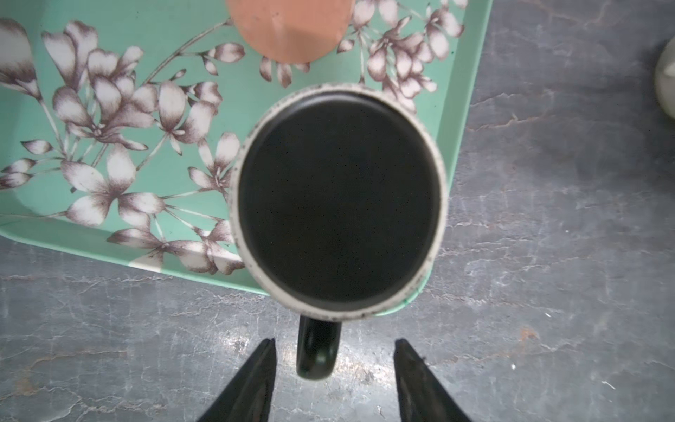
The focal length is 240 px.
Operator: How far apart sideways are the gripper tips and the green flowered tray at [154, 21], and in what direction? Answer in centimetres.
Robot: left: 12.1
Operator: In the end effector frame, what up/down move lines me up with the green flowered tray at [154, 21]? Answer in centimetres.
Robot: up: 12.6
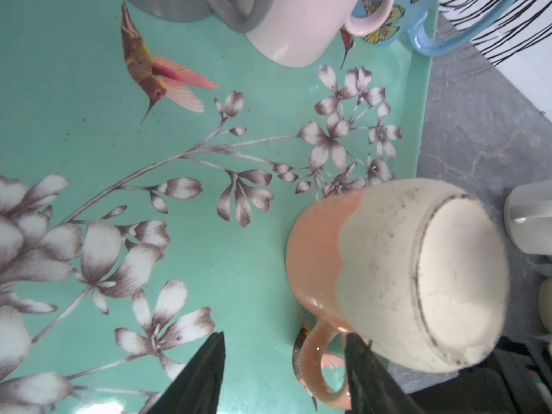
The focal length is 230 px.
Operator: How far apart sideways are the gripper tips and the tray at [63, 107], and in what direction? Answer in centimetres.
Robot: left: 11.9
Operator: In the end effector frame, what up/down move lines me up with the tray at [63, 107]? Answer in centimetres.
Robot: up: 7.8
